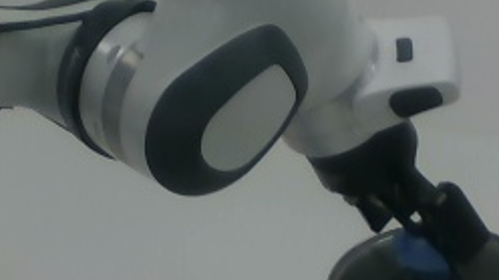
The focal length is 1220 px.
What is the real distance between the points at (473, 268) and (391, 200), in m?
0.09
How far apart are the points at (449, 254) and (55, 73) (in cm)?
30.9
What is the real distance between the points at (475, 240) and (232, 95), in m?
0.25
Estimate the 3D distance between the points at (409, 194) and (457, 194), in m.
0.03
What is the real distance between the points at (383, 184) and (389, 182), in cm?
0.4
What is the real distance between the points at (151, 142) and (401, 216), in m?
0.24
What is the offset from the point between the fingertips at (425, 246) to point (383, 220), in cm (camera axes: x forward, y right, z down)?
2.8, -2.8, -1.9
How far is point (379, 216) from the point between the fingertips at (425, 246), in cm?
4.5
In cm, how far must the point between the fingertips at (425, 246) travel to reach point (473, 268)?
5.6
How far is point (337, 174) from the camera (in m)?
0.82
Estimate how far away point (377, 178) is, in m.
0.82
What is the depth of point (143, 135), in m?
0.69
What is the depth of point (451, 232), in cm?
82.3
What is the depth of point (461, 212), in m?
0.82
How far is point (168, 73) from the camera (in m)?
0.69
